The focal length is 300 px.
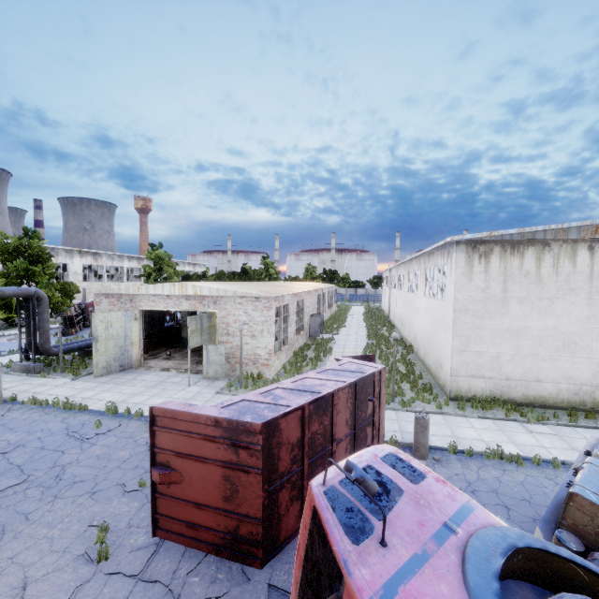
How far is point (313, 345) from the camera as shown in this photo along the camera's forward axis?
90.3 feet

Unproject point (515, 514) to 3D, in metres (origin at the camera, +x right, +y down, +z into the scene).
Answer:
(5.58, 5.56, 7.75)

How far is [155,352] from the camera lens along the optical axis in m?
24.0

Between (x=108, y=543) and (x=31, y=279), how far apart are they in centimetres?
1958

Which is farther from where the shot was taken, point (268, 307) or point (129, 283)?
point (129, 283)

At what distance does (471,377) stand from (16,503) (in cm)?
1749

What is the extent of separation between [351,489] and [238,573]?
339cm

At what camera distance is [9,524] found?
7.25 m

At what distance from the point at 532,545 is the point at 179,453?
6175mm

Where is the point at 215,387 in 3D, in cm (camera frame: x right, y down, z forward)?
(-467, 488, 1670)

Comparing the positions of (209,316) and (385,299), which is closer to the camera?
(209,316)

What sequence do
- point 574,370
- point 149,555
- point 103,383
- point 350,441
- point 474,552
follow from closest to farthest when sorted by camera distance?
point 474,552, point 149,555, point 350,441, point 574,370, point 103,383

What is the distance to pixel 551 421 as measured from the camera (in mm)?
12617

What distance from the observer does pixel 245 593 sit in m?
5.64

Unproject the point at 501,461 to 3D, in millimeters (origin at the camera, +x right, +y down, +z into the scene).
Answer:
(6740, 5426, 10008)

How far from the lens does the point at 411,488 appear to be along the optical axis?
408cm

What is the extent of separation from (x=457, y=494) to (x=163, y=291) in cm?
1875

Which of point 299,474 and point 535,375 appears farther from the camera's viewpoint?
point 535,375

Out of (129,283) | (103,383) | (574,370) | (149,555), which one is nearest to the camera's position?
(149,555)

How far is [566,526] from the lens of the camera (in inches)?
169

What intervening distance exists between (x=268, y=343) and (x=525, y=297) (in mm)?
13470

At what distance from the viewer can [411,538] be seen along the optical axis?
3.36m

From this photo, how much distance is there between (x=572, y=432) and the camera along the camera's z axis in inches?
472
